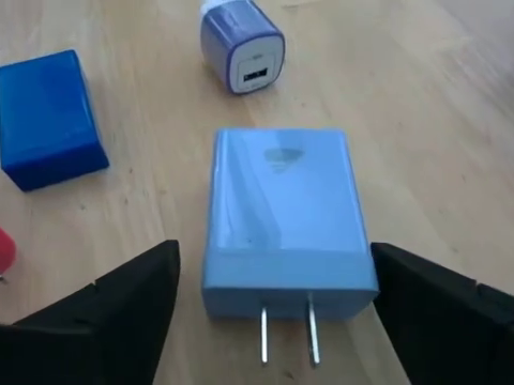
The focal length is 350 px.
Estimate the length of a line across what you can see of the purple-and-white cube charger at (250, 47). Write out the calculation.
True span ≈ 3.9 cm
Endpoints: (201, 47), (285, 47)
Span in pixels = 285 - 201 = 84 px
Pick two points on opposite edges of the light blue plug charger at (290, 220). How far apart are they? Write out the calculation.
True span ≈ 5.8 cm
Endpoints: (290, 128), (290, 318)
Span in pixels = 318 - 128 = 190 px
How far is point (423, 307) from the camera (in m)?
0.076
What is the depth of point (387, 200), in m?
0.130
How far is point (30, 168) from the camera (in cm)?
12.4
